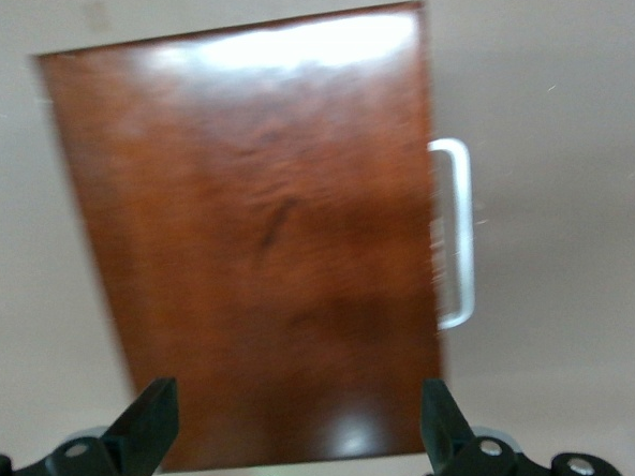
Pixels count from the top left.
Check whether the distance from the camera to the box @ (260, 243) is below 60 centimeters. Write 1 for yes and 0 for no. 1
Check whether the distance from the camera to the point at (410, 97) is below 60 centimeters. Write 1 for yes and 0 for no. 1
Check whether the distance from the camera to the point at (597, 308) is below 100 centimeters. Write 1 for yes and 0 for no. 1
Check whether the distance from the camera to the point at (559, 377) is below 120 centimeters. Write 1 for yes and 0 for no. 1
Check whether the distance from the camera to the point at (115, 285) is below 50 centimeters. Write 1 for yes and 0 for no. 1
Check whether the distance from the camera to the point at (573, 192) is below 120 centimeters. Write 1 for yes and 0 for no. 1
